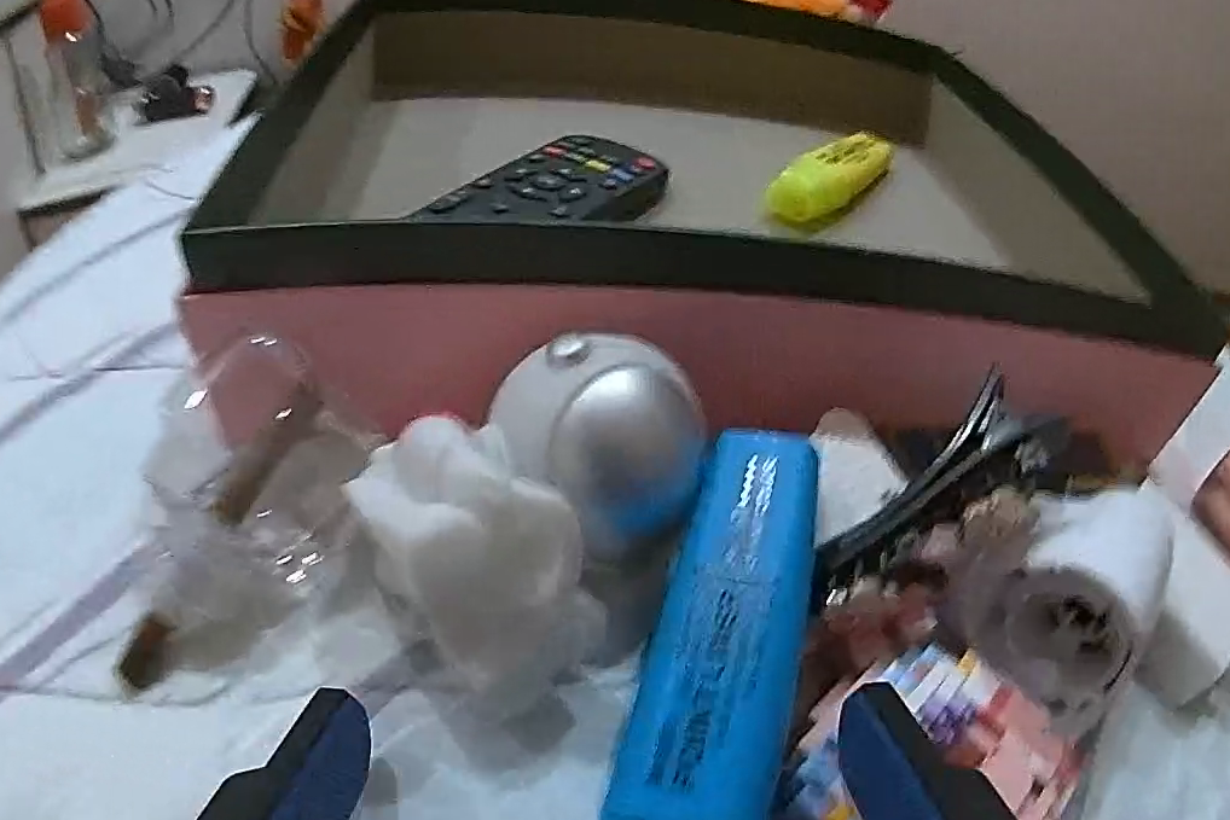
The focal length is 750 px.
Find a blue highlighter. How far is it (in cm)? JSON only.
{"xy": [698, 754], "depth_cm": 10.6}
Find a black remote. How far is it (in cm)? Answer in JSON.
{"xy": [578, 176], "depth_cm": 22.1}
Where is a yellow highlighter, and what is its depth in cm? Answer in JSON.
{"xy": [819, 181], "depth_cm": 24.1}
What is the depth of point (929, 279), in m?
0.142
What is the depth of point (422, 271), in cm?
13.3
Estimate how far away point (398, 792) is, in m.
0.117
